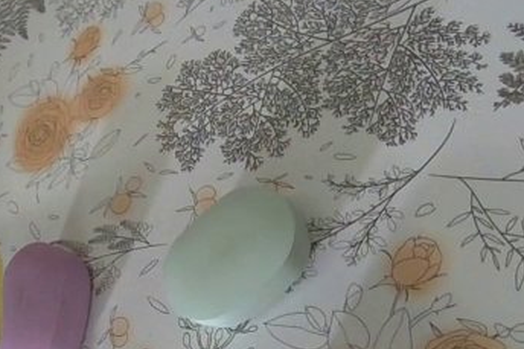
Where in the image do you see a shut lilac case, and how far from the camera (in mm)?
(43, 305), 261 millimetres

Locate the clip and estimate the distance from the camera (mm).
I don't see a clip.

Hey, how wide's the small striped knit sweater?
This photo doesn't show any small striped knit sweater.

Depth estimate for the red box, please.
I can't find the red box in this picture.

